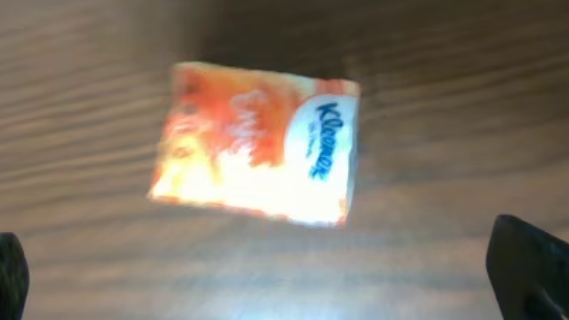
[INFO] true width of the packet (cm): 6.8
